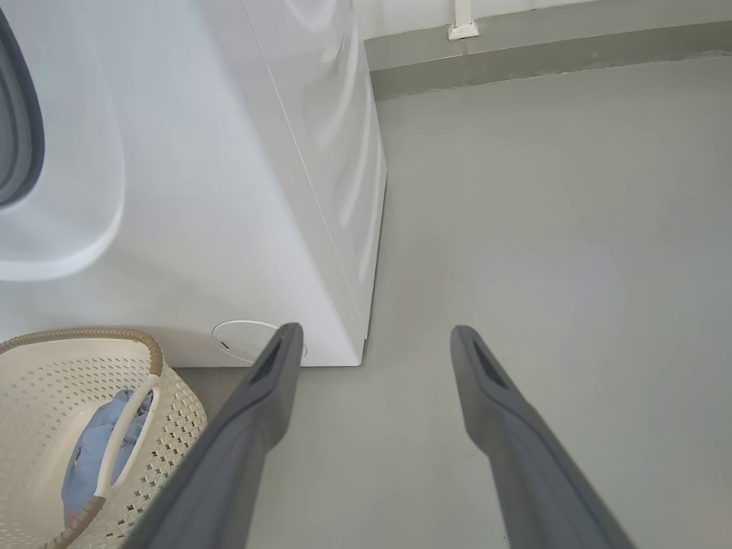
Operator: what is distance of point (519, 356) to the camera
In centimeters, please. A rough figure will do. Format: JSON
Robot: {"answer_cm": 43}
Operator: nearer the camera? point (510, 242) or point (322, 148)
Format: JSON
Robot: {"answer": "point (322, 148)"}
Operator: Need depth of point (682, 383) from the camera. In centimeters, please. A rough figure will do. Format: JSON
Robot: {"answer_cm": 37}
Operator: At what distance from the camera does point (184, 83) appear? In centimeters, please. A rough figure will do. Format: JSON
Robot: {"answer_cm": 20}
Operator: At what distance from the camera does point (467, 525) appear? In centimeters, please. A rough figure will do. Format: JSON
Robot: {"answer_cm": 34}
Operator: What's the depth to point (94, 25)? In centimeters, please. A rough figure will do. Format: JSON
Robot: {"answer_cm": 18}
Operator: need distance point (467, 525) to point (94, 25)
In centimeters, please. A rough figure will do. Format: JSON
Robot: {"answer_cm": 45}
